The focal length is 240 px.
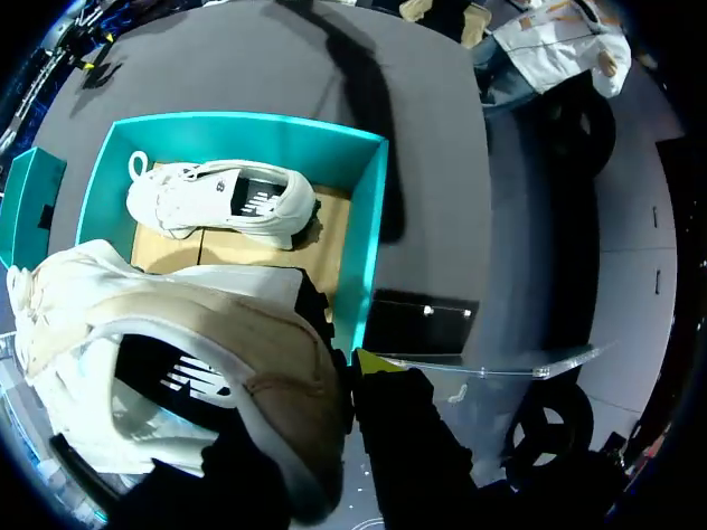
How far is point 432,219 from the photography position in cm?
38.5

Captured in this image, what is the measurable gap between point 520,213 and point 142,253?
72.95 inches

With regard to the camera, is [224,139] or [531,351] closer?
[224,139]

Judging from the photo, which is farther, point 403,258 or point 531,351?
point 531,351

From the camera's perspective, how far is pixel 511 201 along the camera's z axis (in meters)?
1.291

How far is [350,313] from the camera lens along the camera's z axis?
0.240 meters

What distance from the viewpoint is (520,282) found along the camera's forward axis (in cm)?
128.4

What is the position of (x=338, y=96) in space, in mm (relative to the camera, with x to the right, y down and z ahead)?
(-25, -307, 352)

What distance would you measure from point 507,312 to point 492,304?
0.535 ft

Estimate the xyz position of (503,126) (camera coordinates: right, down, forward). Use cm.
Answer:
(118.9, -107.1, 133.8)

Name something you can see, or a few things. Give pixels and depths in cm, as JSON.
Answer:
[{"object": "open teal box", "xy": [376, 220], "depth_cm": 21.5}]

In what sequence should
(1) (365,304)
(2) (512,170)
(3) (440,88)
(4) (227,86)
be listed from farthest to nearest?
(2) (512,170) > (3) (440,88) > (4) (227,86) > (1) (365,304)

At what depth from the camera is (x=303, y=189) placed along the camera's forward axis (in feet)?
0.724

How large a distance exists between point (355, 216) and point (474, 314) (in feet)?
0.980

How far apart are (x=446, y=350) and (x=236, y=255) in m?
0.386

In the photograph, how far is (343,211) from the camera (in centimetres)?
34.5

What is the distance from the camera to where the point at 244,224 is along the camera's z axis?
230mm

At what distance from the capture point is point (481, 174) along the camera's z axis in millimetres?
416
